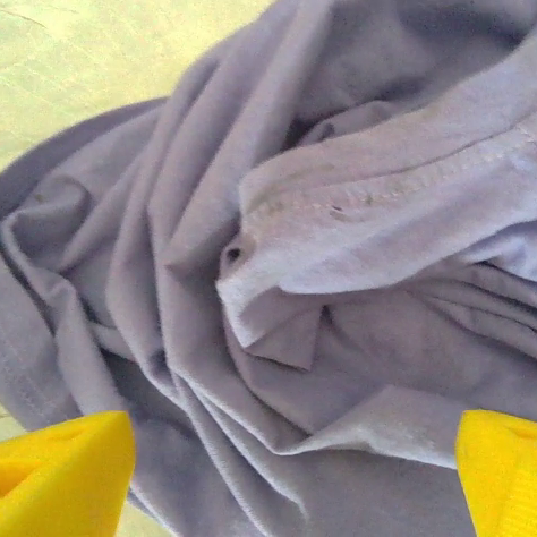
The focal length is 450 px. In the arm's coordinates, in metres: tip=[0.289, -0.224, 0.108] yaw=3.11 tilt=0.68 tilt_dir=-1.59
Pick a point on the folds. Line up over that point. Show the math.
Folds: pixel (309, 276)
Where the gripper would land: (295, 410)
Error right in the picture ≈ 0.005 m
Error up in the picture ≈ 0.042 m
Picture right, in the arm's axes = (cos(yaw), sin(yaw)) = (cos(3.11), sin(3.11)) = (-1.000, 0.032)
Picture up, in the arm's axes = (-sin(yaw), cos(yaw)) = (-0.032, -1.000)
Move = error right × picture right + error up × picture up = 0.005 × (-1.000, 0.032) + 0.042 × (-0.032, -1.000) = (-0.006, -0.042) m
New position = tip + move = (0.289, -0.224) + (-0.006, -0.042) = (0.283, -0.266) m
Length of the move = √((-0.006)² + (-0.042)²) = 0.042 m
Lined up already (within 0.02 m)? 0.042 ≥ 0.02, so no
